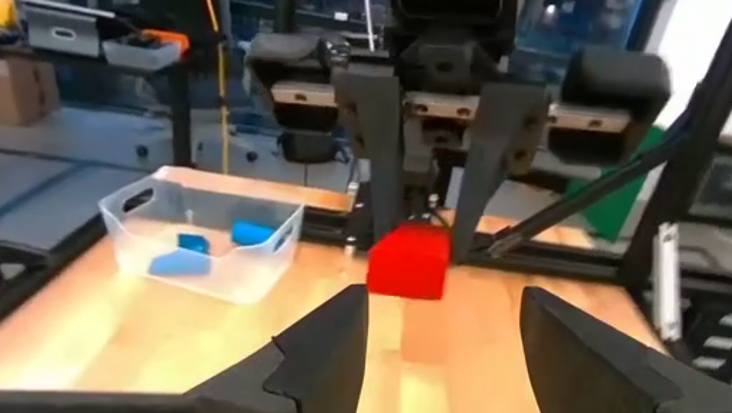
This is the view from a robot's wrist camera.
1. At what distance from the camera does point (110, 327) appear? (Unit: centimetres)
Approx. 46.9 centimetres.
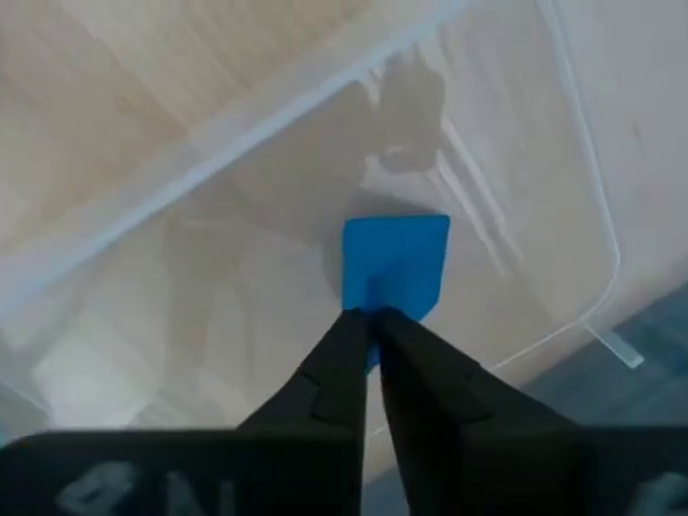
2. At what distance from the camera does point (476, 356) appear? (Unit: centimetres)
Approx. 16.4 centimetres.
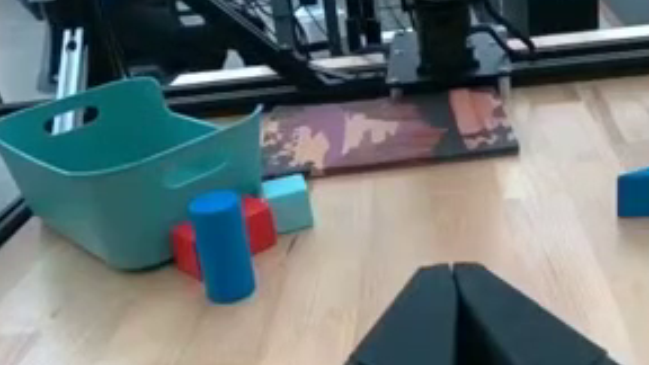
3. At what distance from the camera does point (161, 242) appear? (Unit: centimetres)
Approx. 48.4 centimetres.
